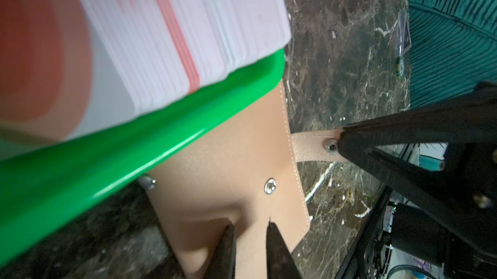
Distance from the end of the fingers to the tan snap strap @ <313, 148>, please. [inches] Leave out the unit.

2.3

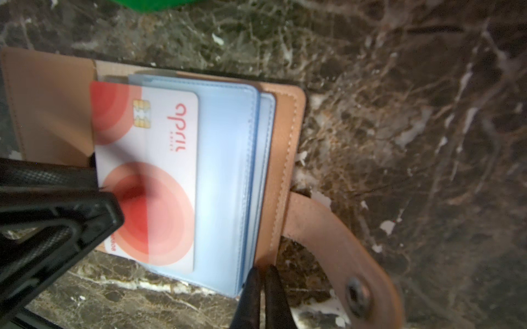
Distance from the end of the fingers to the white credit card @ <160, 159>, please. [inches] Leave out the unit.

2.8

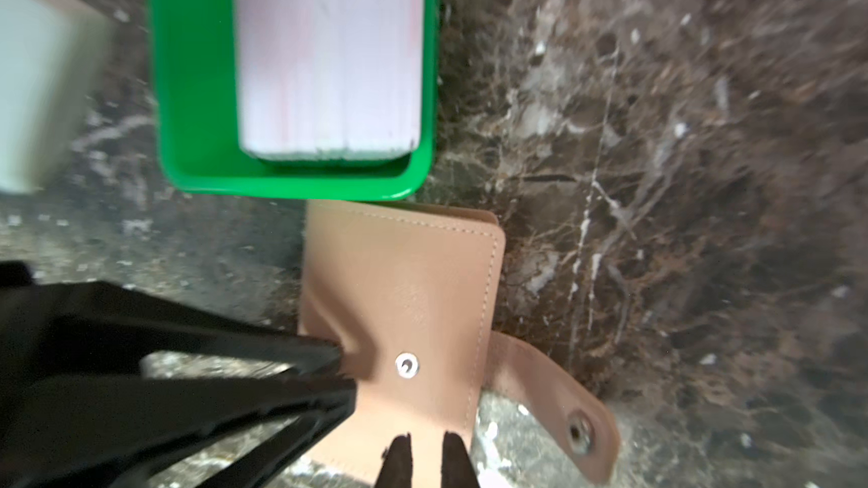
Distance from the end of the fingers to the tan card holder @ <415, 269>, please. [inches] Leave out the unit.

2.1

